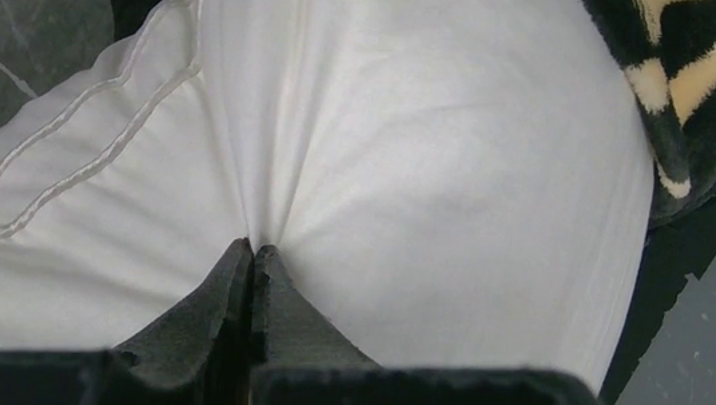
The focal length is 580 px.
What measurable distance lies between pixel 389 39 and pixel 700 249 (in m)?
0.48

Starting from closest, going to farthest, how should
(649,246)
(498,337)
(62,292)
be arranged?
1. (62,292)
2. (498,337)
3. (649,246)

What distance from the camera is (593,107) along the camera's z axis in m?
0.19

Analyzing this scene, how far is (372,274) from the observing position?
0.15 m

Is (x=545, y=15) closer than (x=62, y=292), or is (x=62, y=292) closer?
(x=62, y=292)

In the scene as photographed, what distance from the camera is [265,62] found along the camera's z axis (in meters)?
0.16

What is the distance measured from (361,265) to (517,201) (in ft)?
0.17

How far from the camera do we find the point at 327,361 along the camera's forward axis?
7.8cm

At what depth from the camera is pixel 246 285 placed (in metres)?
0.11

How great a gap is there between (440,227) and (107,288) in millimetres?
91

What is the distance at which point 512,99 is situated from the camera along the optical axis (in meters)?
0.17

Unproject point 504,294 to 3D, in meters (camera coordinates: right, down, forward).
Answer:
(0.041, 0.026, 0.174)

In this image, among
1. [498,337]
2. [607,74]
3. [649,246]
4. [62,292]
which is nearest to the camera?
[62,292]

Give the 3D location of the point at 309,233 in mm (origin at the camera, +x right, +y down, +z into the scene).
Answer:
(-13, 8, 150)

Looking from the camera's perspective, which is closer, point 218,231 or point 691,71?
point 218,231

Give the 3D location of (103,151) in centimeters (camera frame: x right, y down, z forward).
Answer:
(-7.6, -1.5, 16.3)

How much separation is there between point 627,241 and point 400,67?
10.5 cm

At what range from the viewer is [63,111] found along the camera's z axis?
0.17 metres

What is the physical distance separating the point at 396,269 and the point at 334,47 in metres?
0.06

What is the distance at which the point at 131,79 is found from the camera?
0.18 meters

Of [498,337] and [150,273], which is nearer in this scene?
[150,273]

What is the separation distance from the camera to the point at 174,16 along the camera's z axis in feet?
0.60
